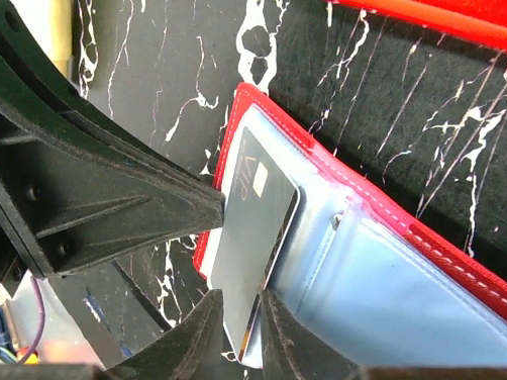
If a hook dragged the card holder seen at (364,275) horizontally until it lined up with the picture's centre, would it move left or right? left
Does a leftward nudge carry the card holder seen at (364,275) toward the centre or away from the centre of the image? toward the centre
